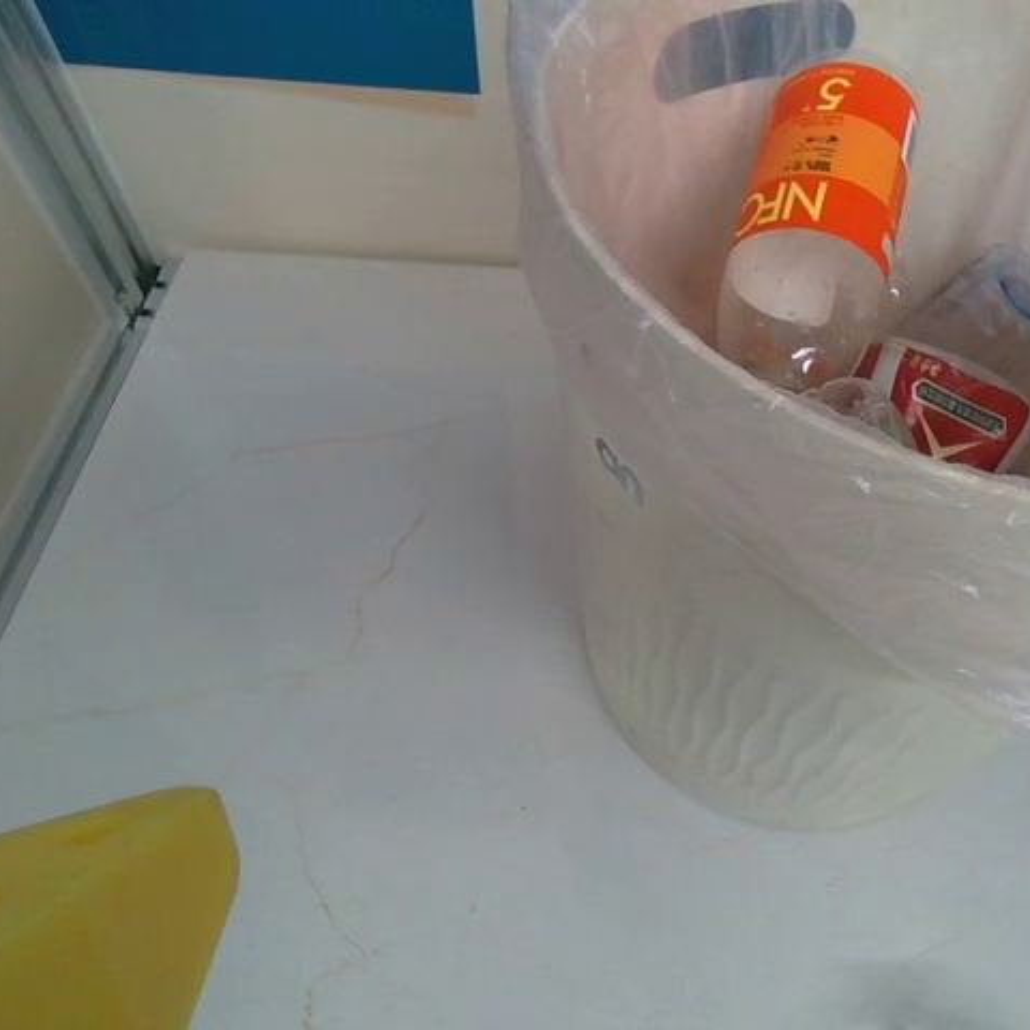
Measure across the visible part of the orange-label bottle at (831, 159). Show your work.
True span ≈ 5.4 cm
Opposite edges: (762, 143), (908, 178)
Apparent span = √((908 − 762)² + (178 − 143)²) = 150 px
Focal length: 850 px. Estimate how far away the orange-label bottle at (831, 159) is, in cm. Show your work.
Distance from the camera = focal length × true span ÷ apparent span = 850 × 5.4 ÷ 150 = 30.6 cm
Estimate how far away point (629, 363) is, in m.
0.180
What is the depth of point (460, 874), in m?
0.384
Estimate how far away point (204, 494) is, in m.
0.491
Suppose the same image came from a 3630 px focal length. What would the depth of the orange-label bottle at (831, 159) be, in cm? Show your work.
Distance from the camera = focal length × true span ÷ apparent span = 3630 × 5.4 ÷ 150 = 130.7 cm
